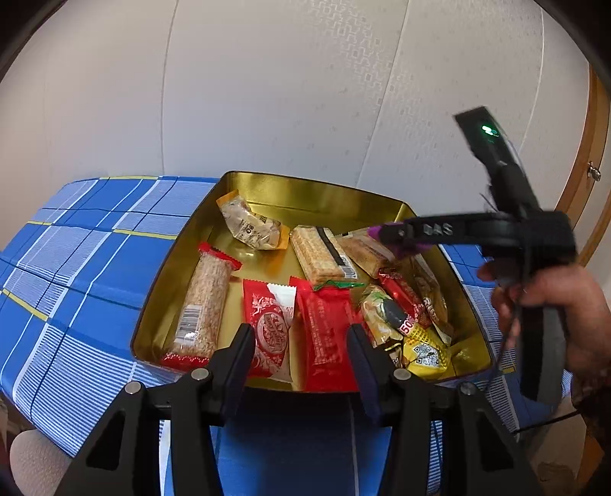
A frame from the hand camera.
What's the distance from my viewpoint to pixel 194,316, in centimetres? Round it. Approximately 15cm.
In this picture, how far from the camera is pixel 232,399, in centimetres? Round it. I'd estimate 7cm.
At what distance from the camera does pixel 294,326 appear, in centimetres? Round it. About 19cm.
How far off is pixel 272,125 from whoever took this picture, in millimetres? Roughly 351mm.
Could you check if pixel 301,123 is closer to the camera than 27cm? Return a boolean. false
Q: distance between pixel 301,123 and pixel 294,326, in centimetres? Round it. Somewhere around 34cm.
